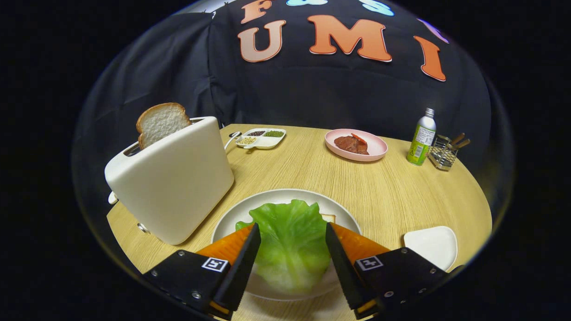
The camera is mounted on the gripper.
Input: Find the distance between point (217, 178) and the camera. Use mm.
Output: ~255 mm
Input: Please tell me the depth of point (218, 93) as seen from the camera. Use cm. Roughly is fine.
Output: ~87 cm
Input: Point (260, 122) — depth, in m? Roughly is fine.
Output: ~0.92 m
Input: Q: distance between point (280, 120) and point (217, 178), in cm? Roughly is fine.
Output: ~66 cm
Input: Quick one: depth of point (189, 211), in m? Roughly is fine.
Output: ~0.19 m
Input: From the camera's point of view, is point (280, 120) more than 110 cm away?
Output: nope
